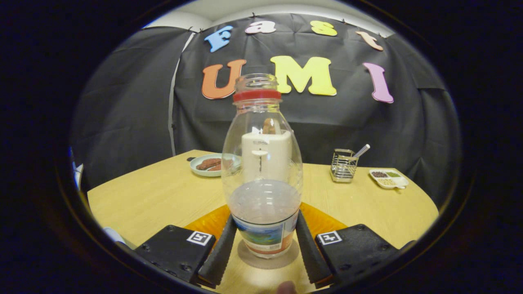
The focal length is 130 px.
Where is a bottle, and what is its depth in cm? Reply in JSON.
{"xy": [262, 166], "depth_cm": 8.4}
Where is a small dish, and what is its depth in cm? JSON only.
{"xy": [213, 174], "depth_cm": 39.7}
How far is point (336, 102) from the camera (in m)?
0.524
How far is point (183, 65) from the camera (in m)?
0.721
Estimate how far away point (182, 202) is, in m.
0.262
